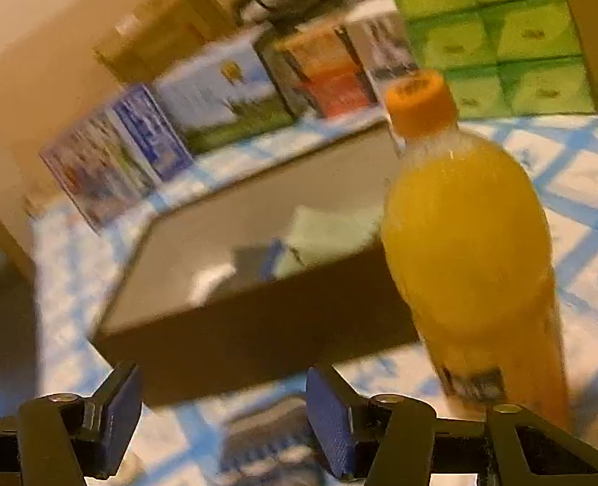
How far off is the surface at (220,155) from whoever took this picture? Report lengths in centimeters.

116.9 centimetres

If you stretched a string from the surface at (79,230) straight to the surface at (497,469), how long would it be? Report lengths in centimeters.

126.4 centimetres

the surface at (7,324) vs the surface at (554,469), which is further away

The surface at (7,324)

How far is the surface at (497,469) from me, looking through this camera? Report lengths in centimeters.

7.9 centimetres

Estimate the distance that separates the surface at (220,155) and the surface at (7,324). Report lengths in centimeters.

186.3 centimetres

